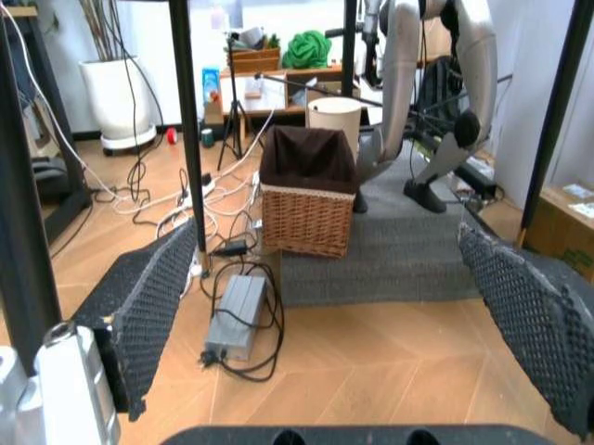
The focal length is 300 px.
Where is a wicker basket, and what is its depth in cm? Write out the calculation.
Location: (306, 222)
Edge pixels: (262, 215), (349, 226)
Size in the image = √((349 - 262)² + (226 - 215)²) = 88 px
Real size ≈ 28.6 cm
Depth = focal length · real size / size in the image = 300 · 28.6 / 88 = 97.5 cm
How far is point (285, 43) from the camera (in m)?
2.399
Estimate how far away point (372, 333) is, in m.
0.944
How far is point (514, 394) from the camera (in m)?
0.781
